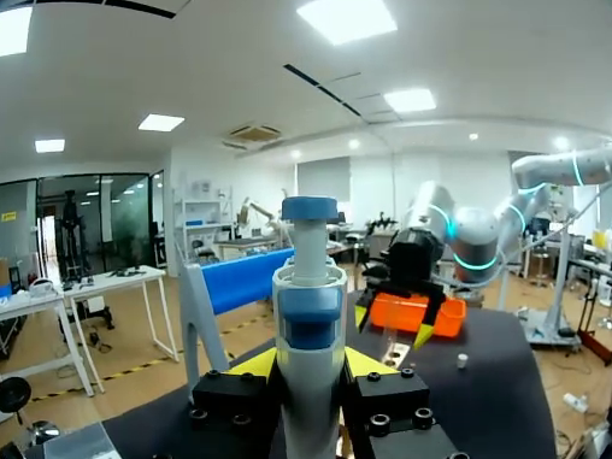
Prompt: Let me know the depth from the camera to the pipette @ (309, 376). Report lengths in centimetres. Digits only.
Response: 8

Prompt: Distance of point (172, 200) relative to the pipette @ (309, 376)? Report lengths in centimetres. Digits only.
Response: 506

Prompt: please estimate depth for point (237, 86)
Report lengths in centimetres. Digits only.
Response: 254

